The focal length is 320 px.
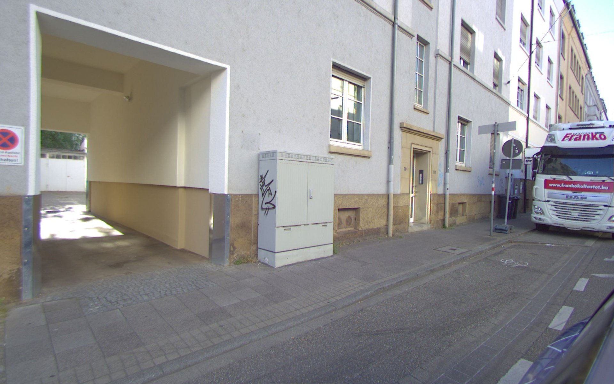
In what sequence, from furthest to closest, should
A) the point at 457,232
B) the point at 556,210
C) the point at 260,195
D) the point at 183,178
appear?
the point at 556,210
the point at 457,232
the point at 183,178
the point at 260,195

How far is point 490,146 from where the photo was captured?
13698mm

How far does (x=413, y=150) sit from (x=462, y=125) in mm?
4886

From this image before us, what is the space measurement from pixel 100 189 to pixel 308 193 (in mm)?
9475

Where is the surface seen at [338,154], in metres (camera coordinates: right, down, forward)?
(0.78, -0.72, 6.94)

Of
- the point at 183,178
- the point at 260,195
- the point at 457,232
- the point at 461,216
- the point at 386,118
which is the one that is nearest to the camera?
the point at 260,195

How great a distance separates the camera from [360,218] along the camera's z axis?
7.55 m

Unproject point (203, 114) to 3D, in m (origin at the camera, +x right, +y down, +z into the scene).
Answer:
(-1.77, -1.27, 5.64)

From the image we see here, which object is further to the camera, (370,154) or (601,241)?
(601,241)

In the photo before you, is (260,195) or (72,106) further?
(72,106)

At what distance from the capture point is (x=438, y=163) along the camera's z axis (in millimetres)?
10324

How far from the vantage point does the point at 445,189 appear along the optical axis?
10.8 metres

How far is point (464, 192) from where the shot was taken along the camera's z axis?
464 inches

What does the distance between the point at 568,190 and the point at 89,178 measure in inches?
675

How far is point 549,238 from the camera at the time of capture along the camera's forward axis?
9.13 m

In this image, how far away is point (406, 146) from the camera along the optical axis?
8.92 metres

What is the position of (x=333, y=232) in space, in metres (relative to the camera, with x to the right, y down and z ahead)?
(0.58, 0.81, 6.04)

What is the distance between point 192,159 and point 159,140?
4.76 ft

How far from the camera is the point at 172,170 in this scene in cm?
637

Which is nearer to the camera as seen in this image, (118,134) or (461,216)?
(118,134)

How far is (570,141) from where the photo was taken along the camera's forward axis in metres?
10.3

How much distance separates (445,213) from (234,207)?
8.19m

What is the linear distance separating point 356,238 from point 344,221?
46cm
